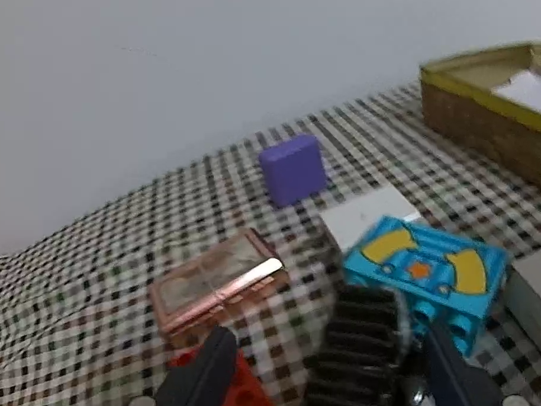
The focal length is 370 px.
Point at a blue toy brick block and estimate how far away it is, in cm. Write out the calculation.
Location: (292, 166)
Edges: (265, 181), (321, 159)
Span in pixels = √((321 − 265)² + (181 − 159)²) = 60 px
Physical span ≈ 4.1 cm
Depth = focal length × physical span / span in pixels = 370 × 4.1 / 60 = 25.3 cm
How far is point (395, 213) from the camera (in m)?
0.188
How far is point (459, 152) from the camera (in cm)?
26.6
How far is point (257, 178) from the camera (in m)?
0.291
